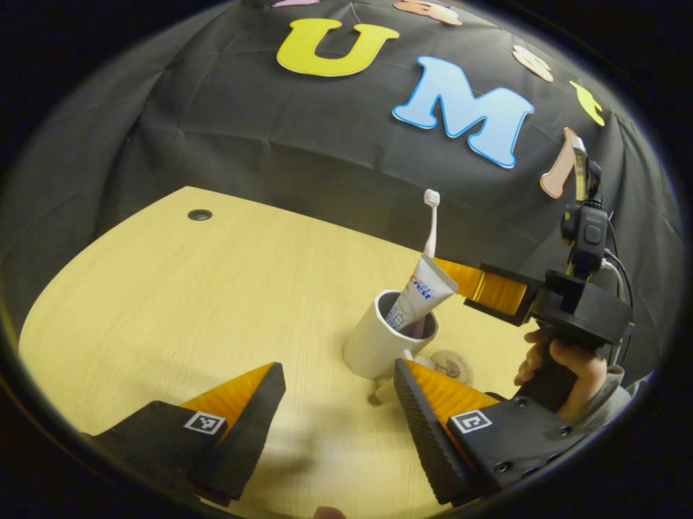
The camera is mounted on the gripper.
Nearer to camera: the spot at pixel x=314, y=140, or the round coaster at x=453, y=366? the round coaster at x=453, y=366
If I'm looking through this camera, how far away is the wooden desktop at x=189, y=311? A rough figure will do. 32 cm
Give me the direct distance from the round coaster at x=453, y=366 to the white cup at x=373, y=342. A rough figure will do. 25 cm
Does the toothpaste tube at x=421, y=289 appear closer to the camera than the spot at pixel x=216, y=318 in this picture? yes
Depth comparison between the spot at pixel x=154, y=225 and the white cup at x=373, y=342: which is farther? the spot at pixel x=154, y=225
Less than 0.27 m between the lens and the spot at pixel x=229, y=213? no
